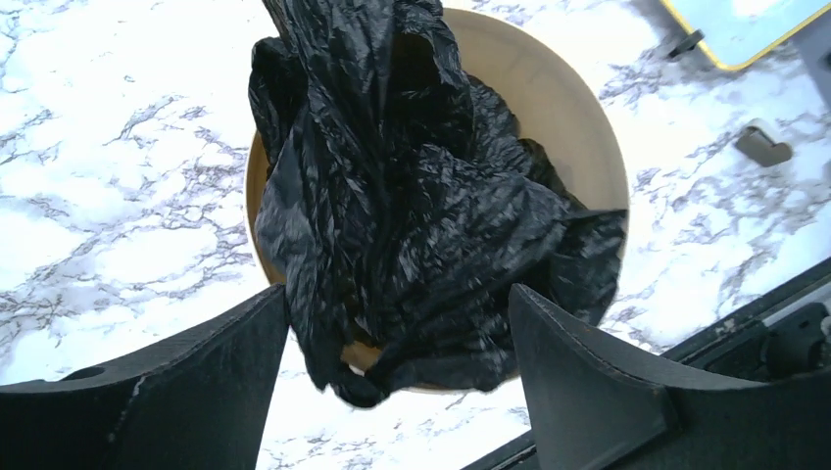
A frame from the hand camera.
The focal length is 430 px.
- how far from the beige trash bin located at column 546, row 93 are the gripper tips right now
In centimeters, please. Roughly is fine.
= 21
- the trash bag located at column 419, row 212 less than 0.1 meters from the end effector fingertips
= yes
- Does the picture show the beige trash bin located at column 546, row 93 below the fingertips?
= no
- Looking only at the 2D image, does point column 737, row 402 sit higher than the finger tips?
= no
